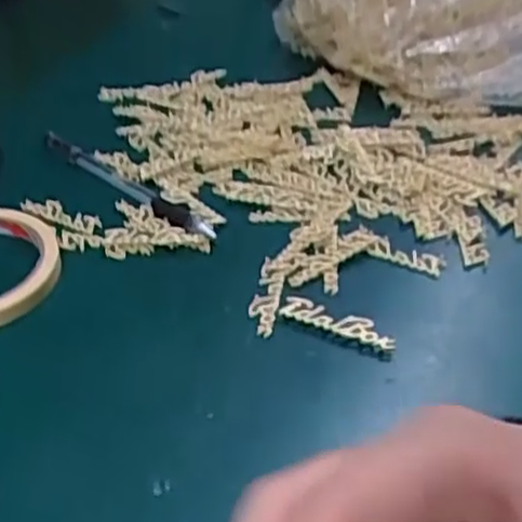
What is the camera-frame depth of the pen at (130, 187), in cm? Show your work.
Opposite edges: (45, 142), (216, 236)
True size parallel to the image plane ≈ 11.9 cm
Apparent size = √((216 - 45)² + (236 - 142)²) = 195 px
Focal length ≈ 770 px
Distance from the camera = focal length × true size / apparent size = 770 × 11.9 / 195 = 47.0 cm
